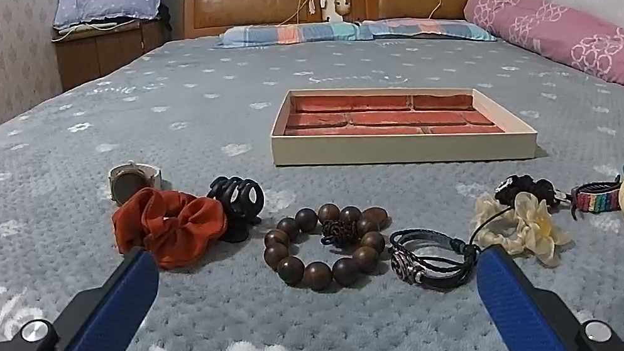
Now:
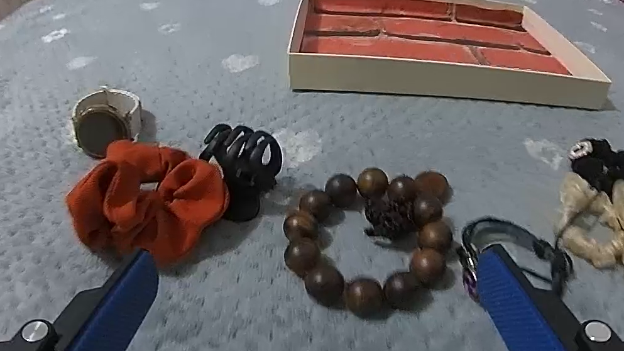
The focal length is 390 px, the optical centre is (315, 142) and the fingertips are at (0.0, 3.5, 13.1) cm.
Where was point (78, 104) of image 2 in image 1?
[111, 170]
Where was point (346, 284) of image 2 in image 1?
[305, 268]
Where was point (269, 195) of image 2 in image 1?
[255, 227]
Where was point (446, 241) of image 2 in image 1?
[379, 244]
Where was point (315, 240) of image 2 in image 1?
[287, 247]
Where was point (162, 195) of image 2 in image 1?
[180, 221]
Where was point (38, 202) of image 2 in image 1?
[81, 233]
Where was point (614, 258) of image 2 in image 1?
[522, 246]
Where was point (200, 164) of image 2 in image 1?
[207, 200]
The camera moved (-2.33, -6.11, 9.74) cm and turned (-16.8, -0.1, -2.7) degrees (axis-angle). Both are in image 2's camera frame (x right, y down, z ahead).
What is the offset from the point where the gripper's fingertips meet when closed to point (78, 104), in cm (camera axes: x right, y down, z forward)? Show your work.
Same point in image 1: (111, 170)
Lens distortion: too large to triangulate
Depth by eye ≈ 28.4 cm
Right of the camera ≈ -20.0 cm
Down from the camera ≈ -3.1 cm
From the fingertips = (right, down, depth) − fingertips = (-20.0, -3.1, 28.4) − (0.0, 3.5, 13.1) = (-20.0, -6.6, 15.3) cm
Between the fingers? no
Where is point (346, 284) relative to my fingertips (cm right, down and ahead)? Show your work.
Same point in image 1: (305, 268)
Lens distortion: small
With the camera's turn undone = (305, 268) rotated by (16.8, 0.1, 2.7) degrees = (303, 149)
Disparity in y = 149 − 284 = -135 px
Pixels from centre = 149 − 142 = 7 px
Depth = (focal length × move down − pixels from centre × move ahead) / disparity = (390 × (-6.11) − 7 × 9.74) / (-135) = (-2382.9 − 68.18) / (-135) = -2451.08 / (-135) = 18.2 cm
Right of the camera ≈ 1.5 cm
Down from the camera ≈ 7.0 cm
From the fingertips = (right, down, depth) − fingertips = (1.5, 7.0, 18.2) − (0.0, 3.5, 13.1) = (1.5, 3.5, 5.1) cm
Between the fingers? no
